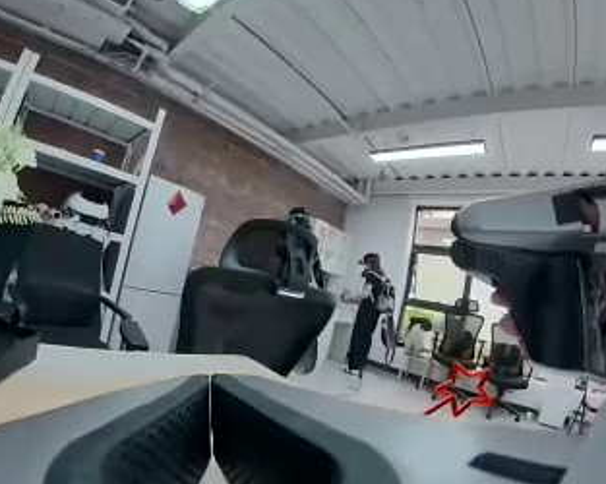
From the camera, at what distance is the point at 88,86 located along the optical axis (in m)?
1.82

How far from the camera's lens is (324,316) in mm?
938

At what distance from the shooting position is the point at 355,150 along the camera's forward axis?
395.9 centimetres

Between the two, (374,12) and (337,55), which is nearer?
(374,12)

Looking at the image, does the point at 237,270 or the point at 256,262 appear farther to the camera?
the point at 256,262

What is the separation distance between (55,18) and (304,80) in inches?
87.78

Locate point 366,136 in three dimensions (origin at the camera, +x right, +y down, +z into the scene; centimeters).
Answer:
(81.1, -126.1, 357.0)

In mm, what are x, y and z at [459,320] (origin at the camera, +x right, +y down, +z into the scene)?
(2230, 1071, 4110)

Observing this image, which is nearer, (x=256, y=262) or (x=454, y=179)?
(x=256, y=262)

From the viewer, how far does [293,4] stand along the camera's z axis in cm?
178.4

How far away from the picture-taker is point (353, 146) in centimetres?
384.2

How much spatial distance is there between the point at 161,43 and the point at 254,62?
33.90 inches

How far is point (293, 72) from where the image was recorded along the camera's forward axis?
2552mm

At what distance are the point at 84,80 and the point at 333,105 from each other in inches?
95.93

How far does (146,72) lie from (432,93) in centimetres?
259.6

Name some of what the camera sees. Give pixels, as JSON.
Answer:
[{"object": "red outlined star", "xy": [467, 390]}]

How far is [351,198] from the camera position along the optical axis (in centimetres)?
483.4

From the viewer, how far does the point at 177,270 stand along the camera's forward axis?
207.2cm
